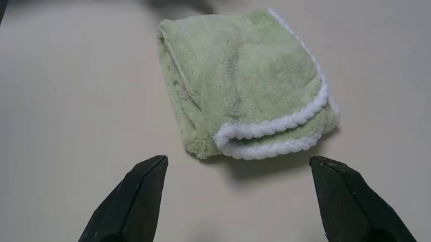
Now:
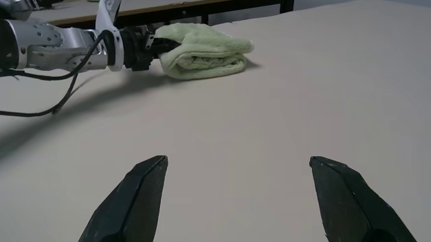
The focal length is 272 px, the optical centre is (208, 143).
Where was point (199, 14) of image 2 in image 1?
out of view
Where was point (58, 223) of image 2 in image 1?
[86, 81]
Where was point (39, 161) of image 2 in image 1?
[68, 20]
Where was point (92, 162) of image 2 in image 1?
[124, 31]
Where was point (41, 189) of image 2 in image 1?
[70, 47]
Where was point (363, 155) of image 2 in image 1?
[420, 82]
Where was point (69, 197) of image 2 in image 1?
[98, 60]
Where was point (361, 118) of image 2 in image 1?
[429, 44]
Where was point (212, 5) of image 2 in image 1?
out of view
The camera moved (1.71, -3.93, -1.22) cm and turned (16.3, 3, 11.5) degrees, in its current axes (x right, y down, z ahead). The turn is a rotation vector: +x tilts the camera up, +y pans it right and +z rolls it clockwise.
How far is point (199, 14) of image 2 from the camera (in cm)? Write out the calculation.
Same point in image 1: out of view, so can't triangulate
Estimated depth ≈ 126.6 cm
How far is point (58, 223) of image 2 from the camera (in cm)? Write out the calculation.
Same point in image 1: (86, 81)
Lens distortion: small
With the camera's turn undone = (86, 81) rotated by (-16.3, -3, -11.5) degrees = (68, 186)
Shift in y = 186 - 223 = -37 px
Pixels from centre = 186 - 143 = 43 px
Depth = (focal length · move down - pixels from centre · move ahead) / shift = (272 · (-3.93) - 43 · (-1.22)) / (-37) = (-1068.96 - (-52.46)) / (-37) = -1016.5 / (-37) = 27.5 cm
